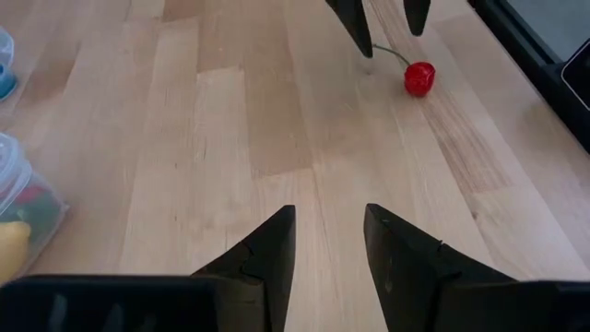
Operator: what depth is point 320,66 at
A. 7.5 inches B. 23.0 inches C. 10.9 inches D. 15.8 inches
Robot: C.
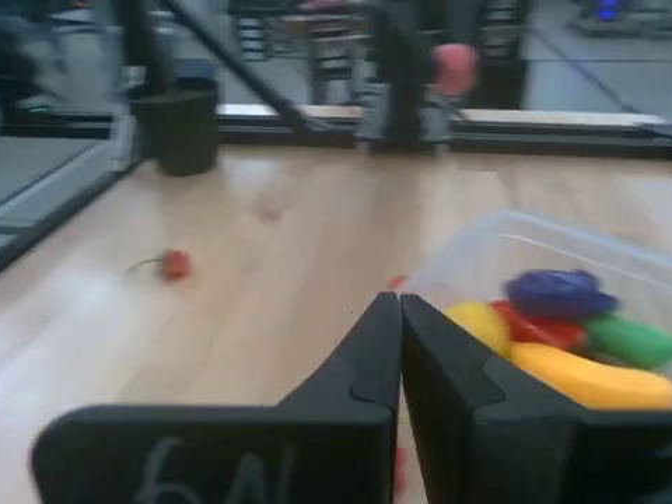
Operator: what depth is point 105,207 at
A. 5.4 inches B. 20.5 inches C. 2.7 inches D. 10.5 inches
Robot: B.
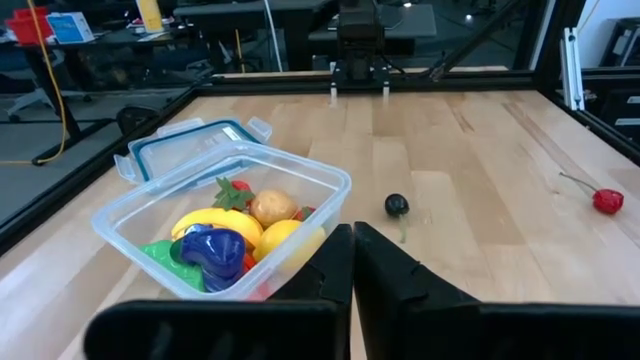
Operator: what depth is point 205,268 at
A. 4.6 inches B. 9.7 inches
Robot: B.
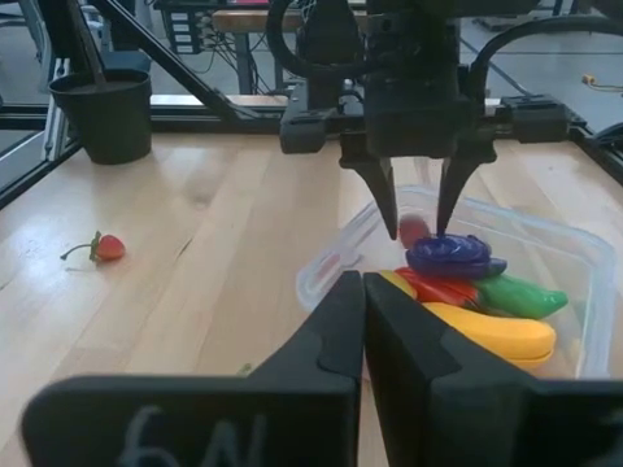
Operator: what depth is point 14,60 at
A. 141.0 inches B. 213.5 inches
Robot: A.
